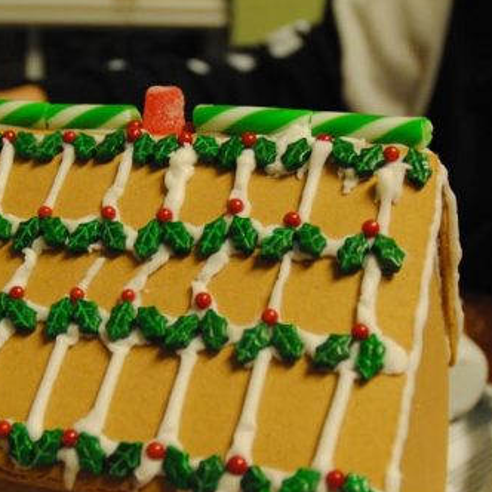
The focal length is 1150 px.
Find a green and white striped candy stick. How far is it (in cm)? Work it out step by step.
Position in the image: (374, 128)
Endpoints: (311, 122), (431, 134)
Span in the image = √((431 − 311)² + (134 − 122)²) = 121 px
True span ≈ 3.3 cm
Depth = focal length × true span ÷ span in the image = 1150 × 3.3 ÷ 121 = 31.4 cm
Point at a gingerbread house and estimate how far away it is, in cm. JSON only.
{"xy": [162, 387], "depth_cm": 28.9}
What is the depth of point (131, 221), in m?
0.314
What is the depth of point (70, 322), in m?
0.302
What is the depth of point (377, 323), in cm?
28.3
